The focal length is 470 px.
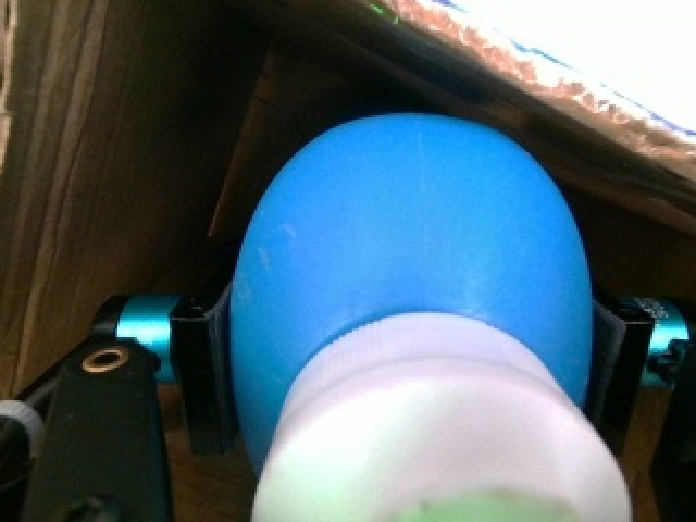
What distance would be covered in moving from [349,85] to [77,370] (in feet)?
0.569

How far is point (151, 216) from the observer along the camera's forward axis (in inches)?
5.34

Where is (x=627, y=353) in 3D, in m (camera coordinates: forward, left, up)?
(0.080, -0.048, -0.016)

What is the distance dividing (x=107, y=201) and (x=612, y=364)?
0.105 m

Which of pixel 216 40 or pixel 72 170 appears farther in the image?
pixel 216 40

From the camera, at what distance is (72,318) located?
9.8cm

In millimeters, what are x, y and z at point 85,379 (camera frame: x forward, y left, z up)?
(67, 37, -17)

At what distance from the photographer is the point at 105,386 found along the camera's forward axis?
0.066 metres

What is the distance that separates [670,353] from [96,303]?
114 millimetres

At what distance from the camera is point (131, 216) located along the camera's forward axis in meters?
0.120

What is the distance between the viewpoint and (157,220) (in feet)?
0.471

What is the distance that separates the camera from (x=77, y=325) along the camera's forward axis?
10.3 centimetres

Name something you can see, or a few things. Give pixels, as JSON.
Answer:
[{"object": "blue bottle", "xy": [414, 270]}]

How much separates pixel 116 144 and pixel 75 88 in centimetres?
2.4

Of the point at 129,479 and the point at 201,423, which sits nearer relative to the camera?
the point at 129,479

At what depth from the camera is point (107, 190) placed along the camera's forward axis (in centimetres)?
9.9

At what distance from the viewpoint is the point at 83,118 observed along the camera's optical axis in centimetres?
7.9

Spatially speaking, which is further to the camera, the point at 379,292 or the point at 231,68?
the point at 231,68
